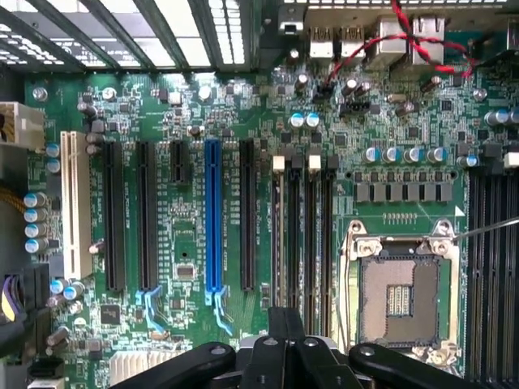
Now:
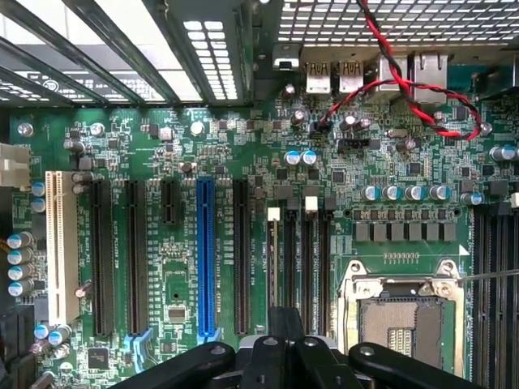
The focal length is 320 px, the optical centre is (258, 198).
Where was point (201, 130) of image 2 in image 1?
[209, 95]
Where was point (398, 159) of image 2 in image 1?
[397, 123]
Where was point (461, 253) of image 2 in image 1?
[456, 214]
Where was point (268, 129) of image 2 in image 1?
[273, 94]
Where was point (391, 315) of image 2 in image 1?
[390, 273]
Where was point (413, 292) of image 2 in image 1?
[411, 250]
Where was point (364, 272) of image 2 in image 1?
[364, 232]
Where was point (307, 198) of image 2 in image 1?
[311, 157]
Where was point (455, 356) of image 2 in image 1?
[450, 312]
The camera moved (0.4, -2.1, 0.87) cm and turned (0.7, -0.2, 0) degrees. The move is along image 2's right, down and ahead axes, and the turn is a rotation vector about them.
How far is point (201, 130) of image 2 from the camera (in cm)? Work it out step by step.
In image 1: (209, 95)
Lens distortion: small
Corrected for the turn = (209, 95) rotated by (-0.7, 0.2, 0) degrees = (210, 99)
Shift in y = 99 - 130 = -31 px
Pixels from centre = 99 - 198 = -99 px
Depth = (focal length * move down - pixels from centre * move ahead) / shift = (320 * (-2.1) - (-99) * 0.87) / (-31) = (-672 - (-86.13)) / (-31) = -585.87 / (-31) = 18.9 cm
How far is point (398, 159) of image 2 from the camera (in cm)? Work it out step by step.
In image 1: (397, 123)
Lens distortion: small
Corrected for the turn = (397, 123) rotated by (-0.7, 0.2, 0) degrees = (398, 127)
Shift in y = 127 - 159 = -32 px
Pixels from centre = 127 - 198 = -71 px
Depth = (focal length * move down - pixels from centre * move ahead) / shift = (320 * (-2.1) - (-71) * 0.87) / (-32) = (-672 - (-61.77)) / (-32) = -610.23 / (-32) = 19.1 cm
